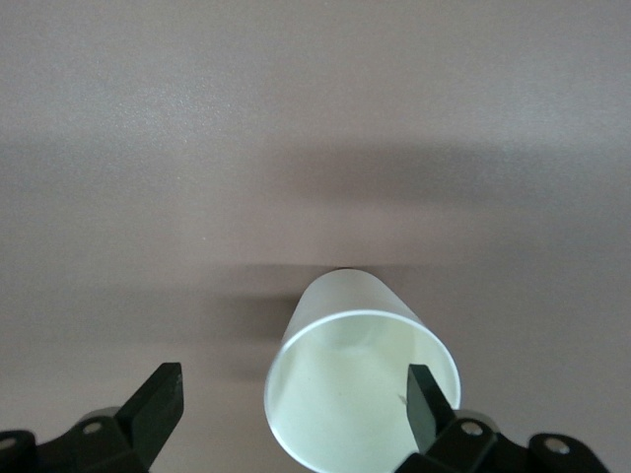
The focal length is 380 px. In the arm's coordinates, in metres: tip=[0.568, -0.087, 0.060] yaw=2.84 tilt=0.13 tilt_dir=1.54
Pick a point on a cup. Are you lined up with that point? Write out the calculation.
Cup: at (336, 383)
Going straight down, the gripper lands at: (295, 358)
Offset right in the picture ≈ 0.021 m
Offset up in the picture ≈ -0.023 m
Picture right, in the arm's axes = (cos(yaw), sin(yaw)) = (cos(2.84), sin(2.84)) = (-0.955, 0.297)
Picture up, in the arm's axes = (-sin(yaw), cos(yaw)) = (-0.297, -0.955)
Move = offset right × picture right + offset up × picture up = 0.021 × (-0.955, 0.297) + (-0.023) × (-0.297, -0.955) = (-0.013, 0.028) m
Goal = tip + move = (0.568, -0.087) + (-0.013, 0.028) = (0.555, -0.059) m
Distance to move = √((-0.013)² + 0.028²) = 0.031 m
Lined up (within 0.02 m)? 0.031 ≥ 0.02, so no
